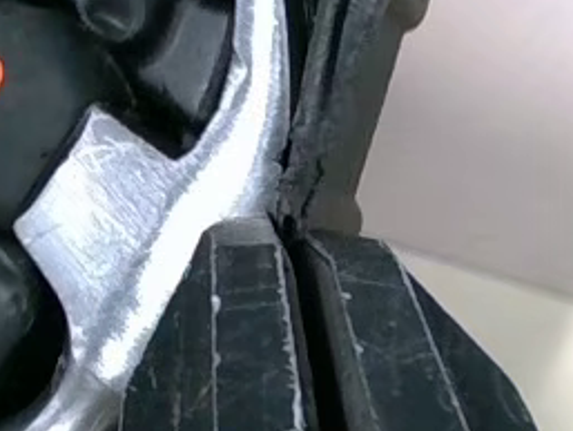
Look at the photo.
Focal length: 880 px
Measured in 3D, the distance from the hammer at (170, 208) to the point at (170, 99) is 0.020 metres.
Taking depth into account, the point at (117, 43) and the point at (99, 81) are 0.006 metres apart.
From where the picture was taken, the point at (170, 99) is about 0.134 metres away.
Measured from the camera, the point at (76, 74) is 0.129 metres away.
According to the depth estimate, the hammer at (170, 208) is 0.122 metres from the camera.
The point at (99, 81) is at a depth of 0.130 metres.
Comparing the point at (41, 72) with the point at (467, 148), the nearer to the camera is the point at (41, 72).
